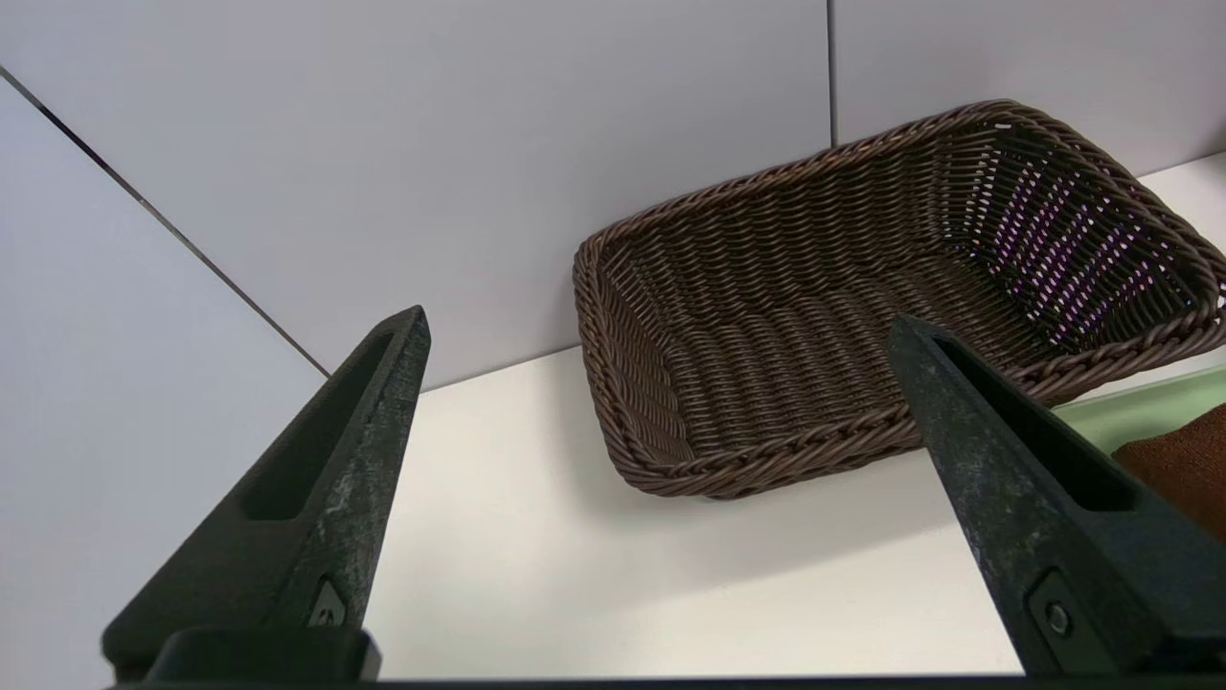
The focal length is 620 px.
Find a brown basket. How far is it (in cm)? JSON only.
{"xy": [765, 461], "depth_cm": 27.8}
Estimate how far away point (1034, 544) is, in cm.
7.7
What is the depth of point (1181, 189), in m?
0.424
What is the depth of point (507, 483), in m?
0.435
